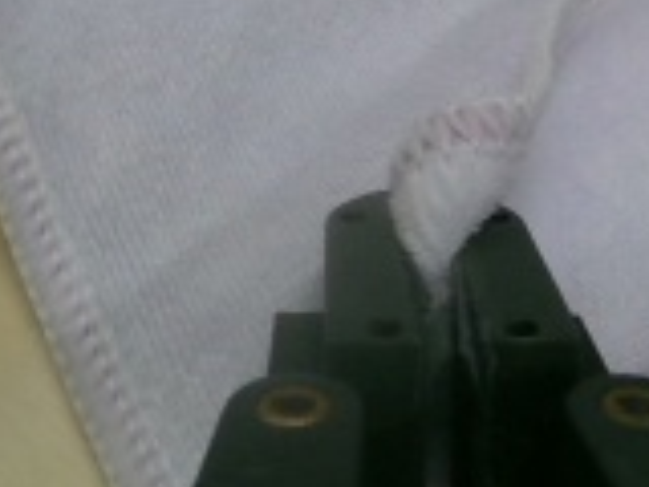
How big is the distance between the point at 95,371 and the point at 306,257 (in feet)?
0.100

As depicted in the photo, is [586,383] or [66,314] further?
[66,314]

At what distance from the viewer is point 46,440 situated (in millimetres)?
109

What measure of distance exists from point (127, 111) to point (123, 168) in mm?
10

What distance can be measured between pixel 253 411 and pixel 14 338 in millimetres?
55

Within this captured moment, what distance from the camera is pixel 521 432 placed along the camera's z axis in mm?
78

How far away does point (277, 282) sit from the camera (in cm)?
10.8

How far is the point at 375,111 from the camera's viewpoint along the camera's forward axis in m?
0.132

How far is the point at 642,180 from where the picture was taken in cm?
14.6

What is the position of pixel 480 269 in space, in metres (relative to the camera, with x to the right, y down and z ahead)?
(0.016, 0.003, 0.091)

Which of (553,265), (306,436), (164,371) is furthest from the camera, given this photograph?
(553,265)

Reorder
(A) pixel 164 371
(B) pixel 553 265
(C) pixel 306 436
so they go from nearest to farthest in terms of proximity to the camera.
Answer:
1. (C) pixel 306 436
2. (A) pixel 164 371
3. (B) pixel 553 265

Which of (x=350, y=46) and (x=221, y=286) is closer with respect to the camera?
(x=221, y=286)

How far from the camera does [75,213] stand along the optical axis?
10.4cm

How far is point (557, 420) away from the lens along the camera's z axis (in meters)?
0.074

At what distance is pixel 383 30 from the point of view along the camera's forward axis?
0.474ft

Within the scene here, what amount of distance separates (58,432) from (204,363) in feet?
0.074

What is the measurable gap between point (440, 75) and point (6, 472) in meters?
0.087

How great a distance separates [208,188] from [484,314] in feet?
0.149

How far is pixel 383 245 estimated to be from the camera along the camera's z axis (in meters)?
0.096

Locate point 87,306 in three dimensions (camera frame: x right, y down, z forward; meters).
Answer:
(-0.026, 0.007, 0.097)

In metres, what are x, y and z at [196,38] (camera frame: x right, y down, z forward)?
(-0.019, -0.031, 0.130)

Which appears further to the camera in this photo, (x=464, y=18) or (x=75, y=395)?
(x=464, y=18)
